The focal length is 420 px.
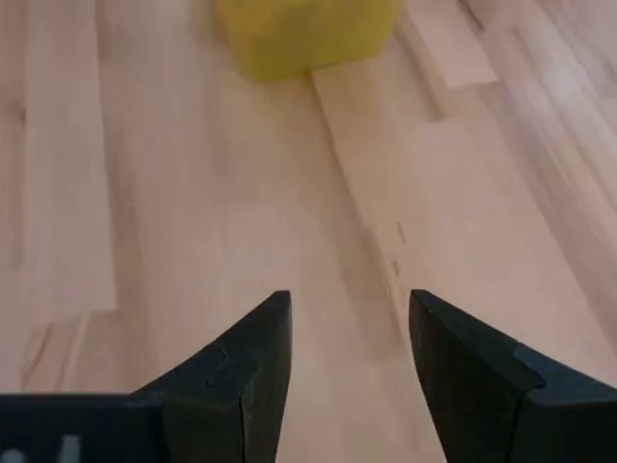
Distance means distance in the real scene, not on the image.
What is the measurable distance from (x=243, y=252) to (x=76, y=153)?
12.1 centimetres

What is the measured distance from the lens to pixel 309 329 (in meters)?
0.214

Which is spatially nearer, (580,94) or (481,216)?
(481,216)

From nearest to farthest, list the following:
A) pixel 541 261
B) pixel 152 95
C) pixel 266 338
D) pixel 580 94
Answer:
pixel 266 338 < pixel 541 261 < pixel 152 95 < pixel 580 94

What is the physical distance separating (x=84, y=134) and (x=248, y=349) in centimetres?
23.9

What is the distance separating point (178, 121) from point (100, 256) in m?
0.097

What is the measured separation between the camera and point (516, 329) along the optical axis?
221 mm

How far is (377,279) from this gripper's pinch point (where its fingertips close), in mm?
122

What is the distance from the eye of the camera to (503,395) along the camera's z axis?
0.202ft

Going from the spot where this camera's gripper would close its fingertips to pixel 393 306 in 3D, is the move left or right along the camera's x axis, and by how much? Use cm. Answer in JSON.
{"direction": "right", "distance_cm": 3.3}

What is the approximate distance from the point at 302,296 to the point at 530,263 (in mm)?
133

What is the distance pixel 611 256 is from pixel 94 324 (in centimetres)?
29.1

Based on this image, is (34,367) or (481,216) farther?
(481,216)

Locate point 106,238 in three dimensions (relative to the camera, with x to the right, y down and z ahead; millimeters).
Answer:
(-111, 4, 229)

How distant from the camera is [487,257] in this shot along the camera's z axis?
237 mm

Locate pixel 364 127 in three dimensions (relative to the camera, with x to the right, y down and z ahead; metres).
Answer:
(0.037, -0.067, 0.272)

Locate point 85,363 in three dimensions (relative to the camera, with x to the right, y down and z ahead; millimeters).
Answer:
(-108, 64, 202)

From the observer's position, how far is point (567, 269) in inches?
9.34

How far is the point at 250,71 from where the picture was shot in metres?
0.282

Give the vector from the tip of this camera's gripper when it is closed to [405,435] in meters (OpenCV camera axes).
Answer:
(0.034, 0.077, 0.087)

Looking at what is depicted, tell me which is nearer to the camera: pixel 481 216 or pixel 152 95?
pixel 481 216

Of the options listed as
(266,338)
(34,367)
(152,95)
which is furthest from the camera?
(152,95)

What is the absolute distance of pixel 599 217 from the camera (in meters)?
0.253

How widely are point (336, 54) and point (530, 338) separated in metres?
0.215

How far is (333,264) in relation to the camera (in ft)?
0.756

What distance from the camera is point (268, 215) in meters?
0.241

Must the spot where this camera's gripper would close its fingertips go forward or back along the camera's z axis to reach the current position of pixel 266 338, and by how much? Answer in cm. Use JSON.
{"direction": "back", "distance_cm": 3.3}
